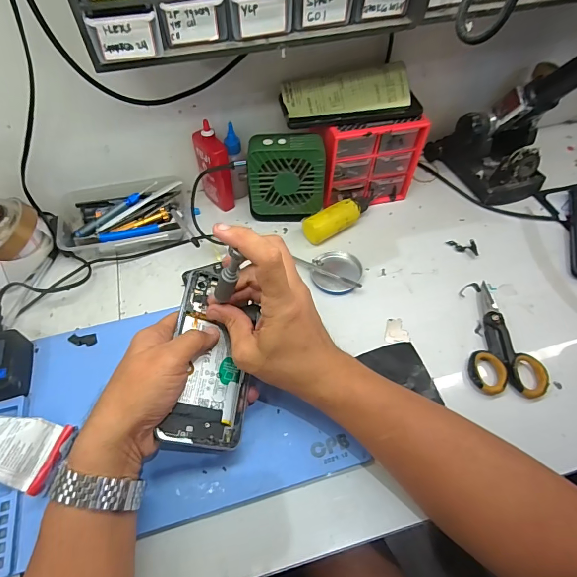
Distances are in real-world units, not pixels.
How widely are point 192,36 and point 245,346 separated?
0.863 ft

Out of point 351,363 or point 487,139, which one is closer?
point 351,363

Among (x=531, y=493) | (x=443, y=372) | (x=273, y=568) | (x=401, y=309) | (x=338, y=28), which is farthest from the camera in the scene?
(x=401, y=309)

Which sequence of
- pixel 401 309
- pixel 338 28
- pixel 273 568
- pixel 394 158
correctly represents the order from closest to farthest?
pixel 273 568, pixel 338 28, pixel 401 309, pixel 394 158

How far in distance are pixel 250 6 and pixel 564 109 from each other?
2.104 ft

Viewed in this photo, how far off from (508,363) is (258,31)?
40.2 cm

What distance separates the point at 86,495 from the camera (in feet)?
0.840

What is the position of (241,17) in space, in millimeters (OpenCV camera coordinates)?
(-39, -223, 315)

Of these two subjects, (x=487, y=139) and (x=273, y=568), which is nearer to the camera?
(x=273, y=568)

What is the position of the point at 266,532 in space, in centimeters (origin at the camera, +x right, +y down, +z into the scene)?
(-1.9, 21.0, 31.8)

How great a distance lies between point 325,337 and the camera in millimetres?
320

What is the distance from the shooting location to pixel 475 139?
530 mm

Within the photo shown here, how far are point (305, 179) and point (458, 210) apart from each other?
0.240 metres

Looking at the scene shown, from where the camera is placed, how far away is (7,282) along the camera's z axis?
0.437 meters

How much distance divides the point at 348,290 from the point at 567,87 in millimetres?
351

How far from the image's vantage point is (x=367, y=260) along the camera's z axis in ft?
1.644

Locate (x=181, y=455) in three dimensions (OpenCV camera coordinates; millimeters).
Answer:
(-100, 157, 346)

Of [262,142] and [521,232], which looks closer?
[262,142]

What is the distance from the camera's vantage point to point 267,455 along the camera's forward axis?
0.347 m

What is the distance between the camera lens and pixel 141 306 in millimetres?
450

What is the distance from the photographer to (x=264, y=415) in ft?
1.205

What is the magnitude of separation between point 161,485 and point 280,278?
21.8cm

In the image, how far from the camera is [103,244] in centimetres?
48.0
